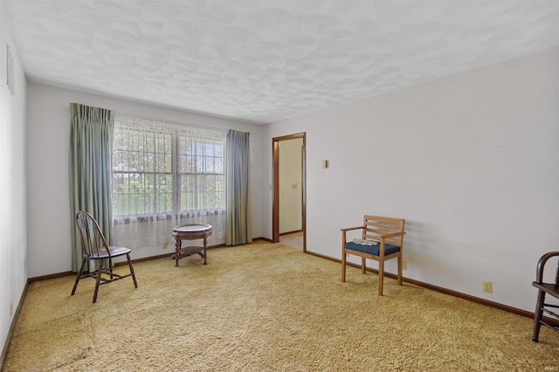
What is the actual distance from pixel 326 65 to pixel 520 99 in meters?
1.87

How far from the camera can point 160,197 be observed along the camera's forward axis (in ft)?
14.1

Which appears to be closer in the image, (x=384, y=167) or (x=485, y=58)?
(x=485, y=58)

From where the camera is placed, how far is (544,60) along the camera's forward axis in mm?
2393

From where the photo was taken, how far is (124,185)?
13.0ft

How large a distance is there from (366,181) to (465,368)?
2.39 metres

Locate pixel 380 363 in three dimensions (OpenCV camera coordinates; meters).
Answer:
(0.70, 1.23, 1.83)

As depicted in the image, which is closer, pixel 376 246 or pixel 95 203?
pixel 376 246

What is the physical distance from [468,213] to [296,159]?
4132 mm

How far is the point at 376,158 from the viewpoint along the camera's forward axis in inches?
145

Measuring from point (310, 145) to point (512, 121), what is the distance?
2665mm

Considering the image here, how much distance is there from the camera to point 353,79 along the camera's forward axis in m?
3.08

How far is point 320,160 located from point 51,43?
3533 millimetres

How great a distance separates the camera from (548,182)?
237 cm

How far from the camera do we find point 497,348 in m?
2.00

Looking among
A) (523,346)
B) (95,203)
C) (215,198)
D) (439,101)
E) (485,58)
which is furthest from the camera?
(215,198)

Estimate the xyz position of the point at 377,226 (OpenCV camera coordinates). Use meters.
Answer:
(1.31, 0.54, 3.52)

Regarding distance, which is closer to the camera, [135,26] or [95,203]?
[135,26]

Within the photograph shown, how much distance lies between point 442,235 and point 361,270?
118cm

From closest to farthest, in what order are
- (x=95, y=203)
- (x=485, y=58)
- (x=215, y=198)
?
(x=485, y=58) → (x=95, y=203) → (x=215, y=198)

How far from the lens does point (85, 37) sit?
2.22m

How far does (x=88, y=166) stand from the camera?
11.7ft

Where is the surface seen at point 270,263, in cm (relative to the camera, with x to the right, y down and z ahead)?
(-14, 120, 409)
